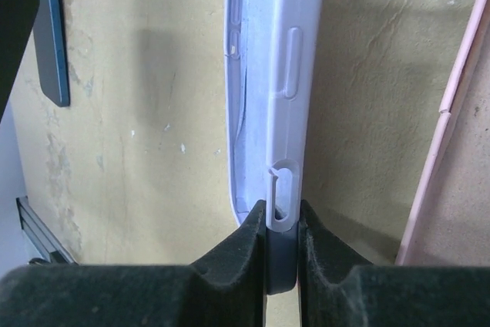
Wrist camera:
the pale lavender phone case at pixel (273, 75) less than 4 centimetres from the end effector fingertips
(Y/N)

N

